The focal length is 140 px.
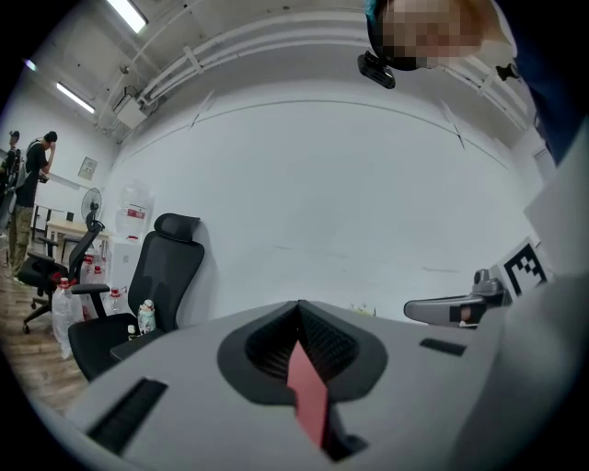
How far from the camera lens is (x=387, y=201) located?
0.62m

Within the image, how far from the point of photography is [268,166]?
749 millimetres

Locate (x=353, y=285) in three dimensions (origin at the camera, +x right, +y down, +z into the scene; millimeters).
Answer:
(264, 224, 576)

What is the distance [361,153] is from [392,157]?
7.65 inches

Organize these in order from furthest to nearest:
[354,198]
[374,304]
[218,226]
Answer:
[218,226] → [354,198] → [374,304]

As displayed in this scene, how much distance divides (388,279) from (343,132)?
87.0cm

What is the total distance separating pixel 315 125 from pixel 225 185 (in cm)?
69.5

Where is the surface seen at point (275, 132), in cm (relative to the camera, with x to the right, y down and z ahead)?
(-12.8, -68.6, 79.4)

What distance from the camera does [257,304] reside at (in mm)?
623

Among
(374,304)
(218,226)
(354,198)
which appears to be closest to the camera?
(374,304)

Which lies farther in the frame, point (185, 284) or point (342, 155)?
point (342, 155)

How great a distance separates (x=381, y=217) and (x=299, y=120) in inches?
32.16

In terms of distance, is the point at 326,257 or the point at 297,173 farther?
the point at 297,173

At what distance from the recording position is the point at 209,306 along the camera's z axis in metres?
0.65

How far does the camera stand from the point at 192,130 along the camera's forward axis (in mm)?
985

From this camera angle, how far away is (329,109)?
0.77 metres

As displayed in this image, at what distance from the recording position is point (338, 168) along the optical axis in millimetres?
685

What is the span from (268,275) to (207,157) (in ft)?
3.14

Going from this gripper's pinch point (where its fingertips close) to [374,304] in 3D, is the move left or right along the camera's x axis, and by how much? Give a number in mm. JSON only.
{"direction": "right", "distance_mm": 352}

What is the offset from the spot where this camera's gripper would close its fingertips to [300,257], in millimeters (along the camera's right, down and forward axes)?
(17, 45, 525)

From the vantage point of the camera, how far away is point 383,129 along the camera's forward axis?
689 millimetres

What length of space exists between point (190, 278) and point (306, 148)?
37.07 inches

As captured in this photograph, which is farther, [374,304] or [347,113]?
[347,113]

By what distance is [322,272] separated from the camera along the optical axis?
23.93 inches

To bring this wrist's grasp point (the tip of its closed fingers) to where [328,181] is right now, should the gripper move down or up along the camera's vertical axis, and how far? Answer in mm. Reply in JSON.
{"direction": "up", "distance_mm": 335}

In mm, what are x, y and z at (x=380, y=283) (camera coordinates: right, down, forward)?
(391, 219, 558)

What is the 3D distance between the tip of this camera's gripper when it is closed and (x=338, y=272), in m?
0.53
